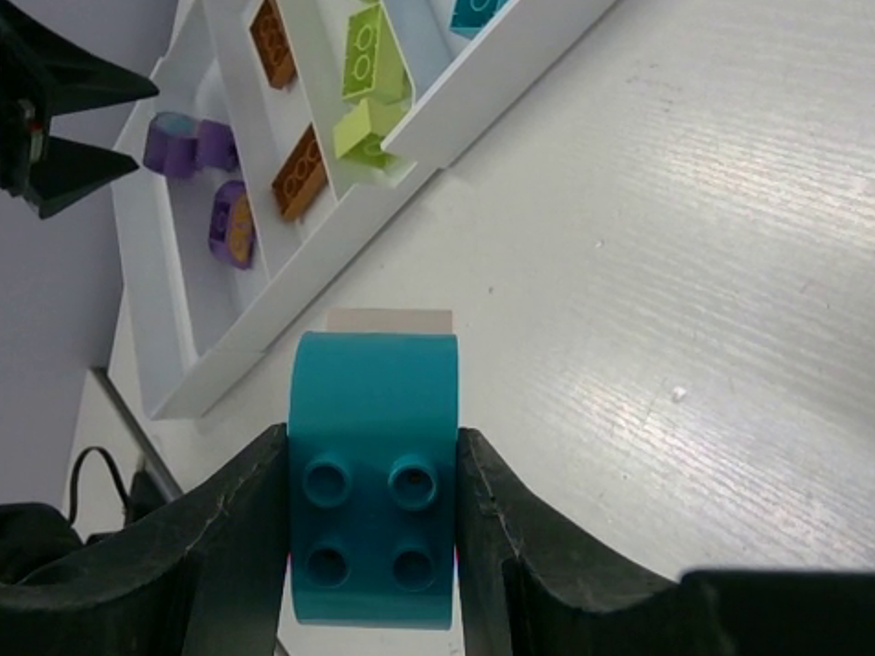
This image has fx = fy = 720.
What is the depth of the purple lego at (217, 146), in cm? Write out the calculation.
True size ~ 3.5 cm
Edge pixels: (217, 122), (217, 168)
Size in the image = 168 - 122 = 46 px
Depth = focal length * true size / size in the image = 720 * 3.5 / 46 = 54.8 cm
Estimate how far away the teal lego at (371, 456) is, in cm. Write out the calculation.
True size ~ 5.6 cm
Edge pixels: (369, 625), (374, 334)
Size in the image = sqrt((374 - 369)**2 + (625 - 334)**2) = 291 px
Depth = focal length * true size / size in the image = 720 * 5.6 / 291 = 13.9 cm
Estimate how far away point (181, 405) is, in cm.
55.2
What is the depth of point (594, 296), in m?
0.297
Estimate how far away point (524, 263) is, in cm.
32.7
